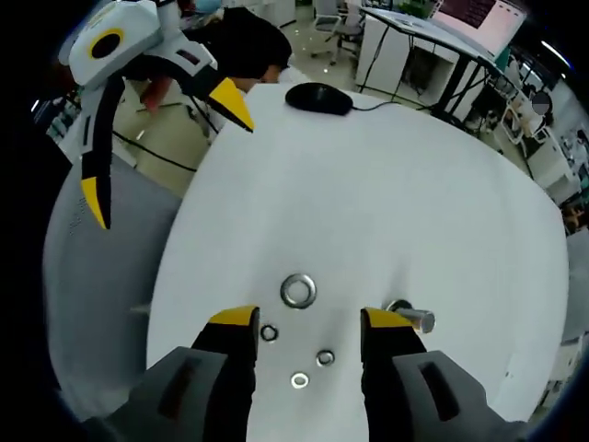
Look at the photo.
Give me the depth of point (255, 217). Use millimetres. About 213 millimetres.
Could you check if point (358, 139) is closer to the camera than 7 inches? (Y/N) N.
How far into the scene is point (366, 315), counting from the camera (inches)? About 3.6 inches.
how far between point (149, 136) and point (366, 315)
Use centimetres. About 207.0 centimetres.
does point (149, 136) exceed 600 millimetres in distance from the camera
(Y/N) Y.
